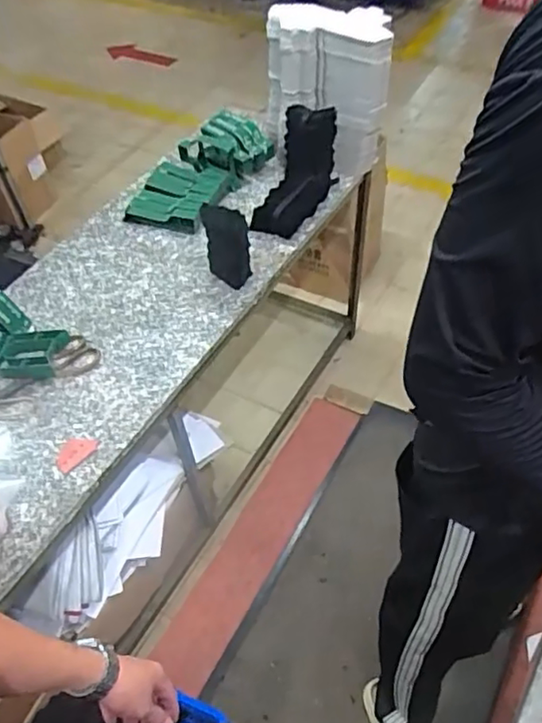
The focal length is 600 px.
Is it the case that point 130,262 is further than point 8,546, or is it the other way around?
point 130,262

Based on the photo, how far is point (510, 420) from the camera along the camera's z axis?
0.508 meters

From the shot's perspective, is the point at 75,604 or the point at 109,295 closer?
the point at 75,604

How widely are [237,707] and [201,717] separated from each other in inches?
4.31

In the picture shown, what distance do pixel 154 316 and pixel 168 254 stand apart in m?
0.209

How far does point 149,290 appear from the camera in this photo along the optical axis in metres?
1.451

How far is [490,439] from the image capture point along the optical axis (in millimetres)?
524

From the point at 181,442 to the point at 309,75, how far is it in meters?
0.968

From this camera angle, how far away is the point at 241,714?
128.1 centimetres

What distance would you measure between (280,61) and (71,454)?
3.683ft

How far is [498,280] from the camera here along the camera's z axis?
434 mm

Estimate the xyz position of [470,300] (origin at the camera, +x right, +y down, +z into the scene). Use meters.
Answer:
(0.148, -0.042, 0.453)

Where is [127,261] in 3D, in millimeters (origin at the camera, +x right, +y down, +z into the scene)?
(-339, -224, 1515)

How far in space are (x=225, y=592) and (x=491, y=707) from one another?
71.8 centimetres

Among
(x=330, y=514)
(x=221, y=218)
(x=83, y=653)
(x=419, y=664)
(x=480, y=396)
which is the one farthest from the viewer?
(x=330, y=514)

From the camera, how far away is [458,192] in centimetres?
45.8

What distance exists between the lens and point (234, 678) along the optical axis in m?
1.349

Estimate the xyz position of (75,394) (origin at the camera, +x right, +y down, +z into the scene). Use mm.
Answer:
(-394, 74, 1244)

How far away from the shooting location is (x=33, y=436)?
117.2 cm

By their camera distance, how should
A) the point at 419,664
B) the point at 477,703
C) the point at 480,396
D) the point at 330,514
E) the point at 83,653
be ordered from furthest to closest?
the point at 330,514, the point at 477,703, the point at 419,664, the point at 83,653, the point at 480,396

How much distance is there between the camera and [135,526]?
1361 millimetres

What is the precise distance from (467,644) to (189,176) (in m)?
1.313
